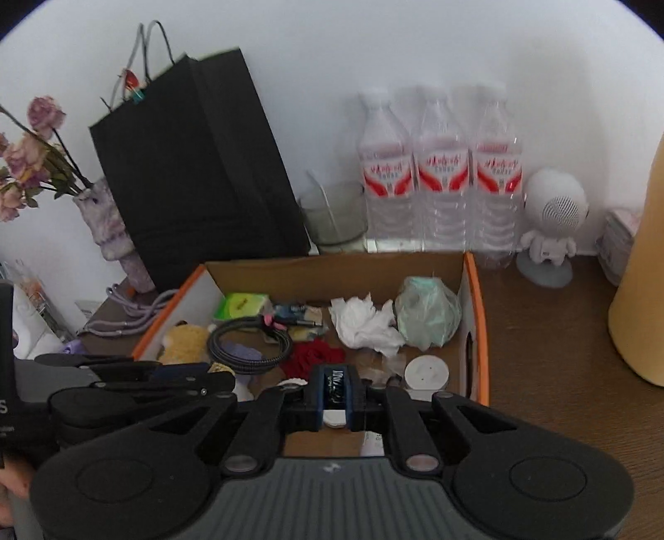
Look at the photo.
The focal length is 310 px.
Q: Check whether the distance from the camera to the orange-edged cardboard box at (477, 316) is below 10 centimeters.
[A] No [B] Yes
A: A
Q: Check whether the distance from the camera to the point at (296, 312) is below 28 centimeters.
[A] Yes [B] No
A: B
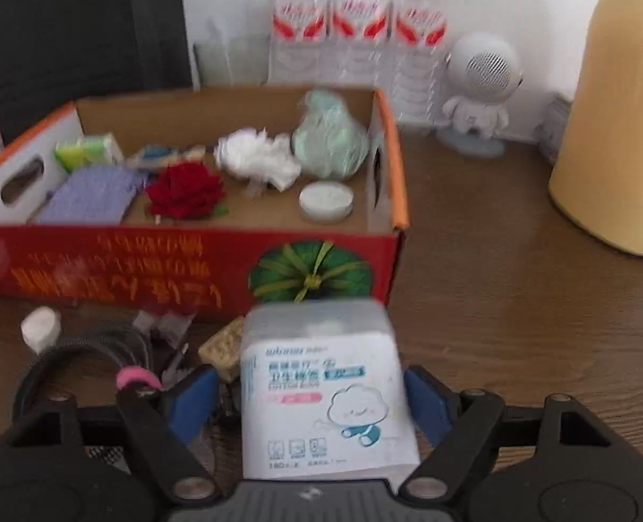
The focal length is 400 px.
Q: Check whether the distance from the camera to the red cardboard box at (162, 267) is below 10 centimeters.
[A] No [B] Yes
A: A
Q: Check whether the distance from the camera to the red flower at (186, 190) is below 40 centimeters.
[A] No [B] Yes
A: B
